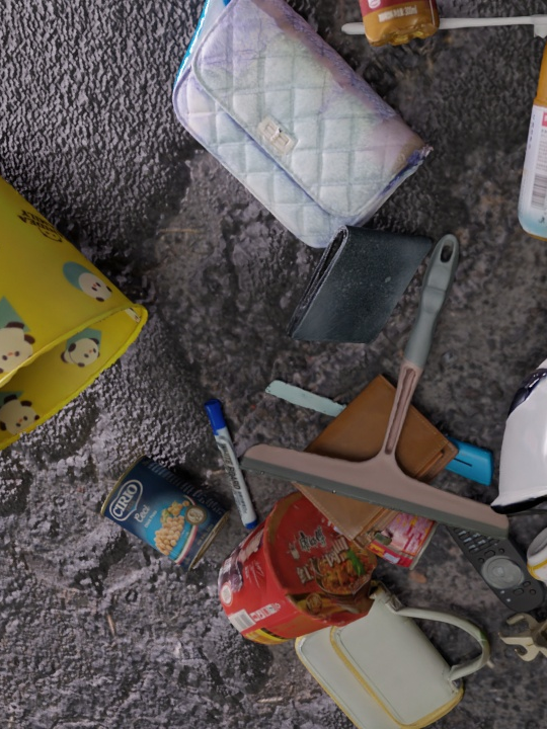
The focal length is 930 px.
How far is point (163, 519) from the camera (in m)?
0.93
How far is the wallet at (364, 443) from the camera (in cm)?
85.9
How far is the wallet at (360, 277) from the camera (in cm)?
80.8
